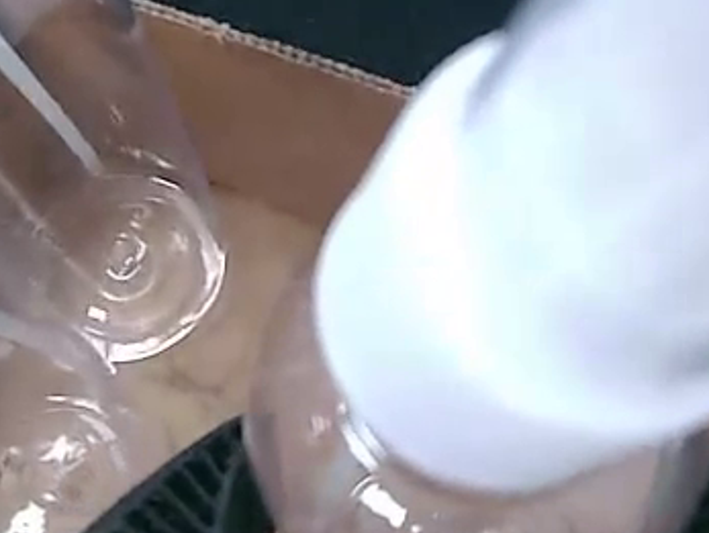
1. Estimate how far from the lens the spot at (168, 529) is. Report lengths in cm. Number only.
10.2
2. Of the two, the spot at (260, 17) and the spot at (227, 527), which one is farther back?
spot at (260, 17)
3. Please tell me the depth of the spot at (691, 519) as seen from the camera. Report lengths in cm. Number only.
10.3
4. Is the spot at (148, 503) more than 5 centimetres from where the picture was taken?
yes
